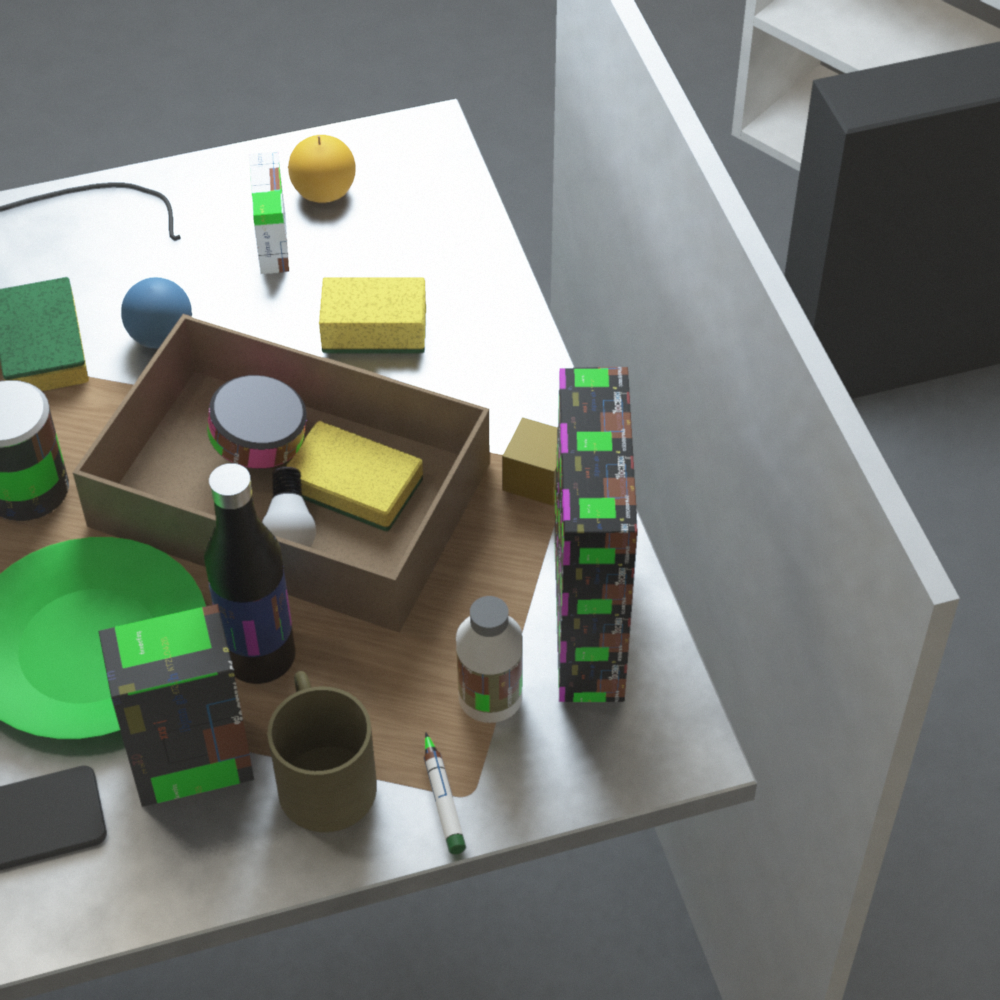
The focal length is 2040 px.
### What's the 3D distance the box near column 177, row 704 to the cube near column 531, row 461?
[A] 1.73 meters [B] 0.84 meters [C] 0.41 meters
C

### Depth to the box near column 177, row 704, please.
[A] 1.51 meters [B] 0.82 meters
A

### Let me know the depth of the sponge near column 41, row 335.
[A] 1.89 meters [B] 1.29 meters [C] 2.76 meters
A

### Please tell me the depth of the cube near column 531, row 461 as seen from the camera.
[A] 0.19 meters [B] 0.84 meters [C] 1.76 meters [D] 0.40 meters
C

### I'd like the distance from the camera to the point at column 584, row 621.
[A] 1.58 meters [B] 2.56 meters [C] 0.97 meters
A

### For the point at column 284, row 483 and the point at column 212, row 687, which is farther from the camera?
[A] the point at column 212, row 687 [B] the point at column 284, row 483
B

### At what distance from the camera does the point at column 569, row 524 appear?
[A] 1.49 meters [B] 0.72 meters
A

